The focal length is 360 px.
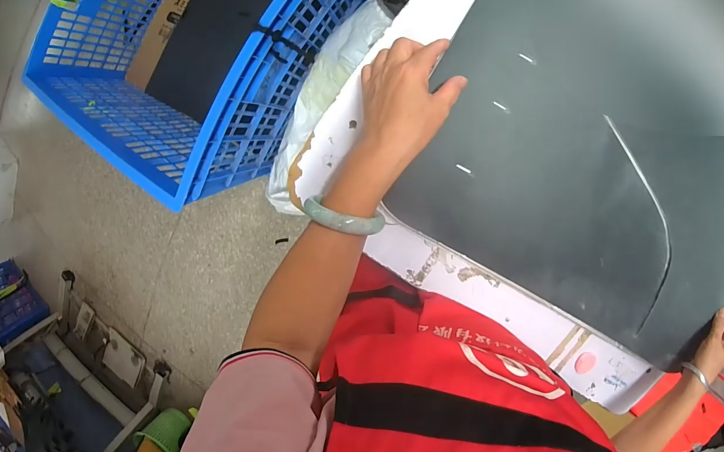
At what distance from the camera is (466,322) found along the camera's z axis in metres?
0.365

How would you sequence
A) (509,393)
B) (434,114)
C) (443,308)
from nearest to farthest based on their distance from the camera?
(509,393) < (434,114) < (443,308)

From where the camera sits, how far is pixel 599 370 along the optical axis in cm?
38.8

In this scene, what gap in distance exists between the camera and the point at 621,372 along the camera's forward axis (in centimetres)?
38.3

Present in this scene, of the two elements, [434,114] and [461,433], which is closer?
[461,433]

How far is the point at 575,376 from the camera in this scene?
39.3 centimetres

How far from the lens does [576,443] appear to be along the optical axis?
184 mm

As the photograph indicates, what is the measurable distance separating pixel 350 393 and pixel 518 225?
0.256m

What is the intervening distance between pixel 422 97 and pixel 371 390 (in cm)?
23.6

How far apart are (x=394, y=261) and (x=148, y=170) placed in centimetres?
53.9

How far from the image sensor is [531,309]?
15.21 inches

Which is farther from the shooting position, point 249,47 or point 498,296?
point 249,47

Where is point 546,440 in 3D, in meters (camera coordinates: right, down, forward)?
(0.116, 0.139, 0.179)

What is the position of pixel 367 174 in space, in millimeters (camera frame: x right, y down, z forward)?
(4, -43, 299)

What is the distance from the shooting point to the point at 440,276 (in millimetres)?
396

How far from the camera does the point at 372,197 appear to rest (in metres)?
0.305

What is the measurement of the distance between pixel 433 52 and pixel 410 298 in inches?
10.97

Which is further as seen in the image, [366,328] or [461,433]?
[366,328]

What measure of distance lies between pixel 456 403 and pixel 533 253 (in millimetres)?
223

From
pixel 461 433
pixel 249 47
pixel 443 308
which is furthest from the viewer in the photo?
pixel 249 47

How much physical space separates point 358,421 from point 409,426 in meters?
0.032

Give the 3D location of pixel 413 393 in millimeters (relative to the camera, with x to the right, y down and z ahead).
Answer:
(31, 109, 214)

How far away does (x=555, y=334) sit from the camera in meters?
0.386
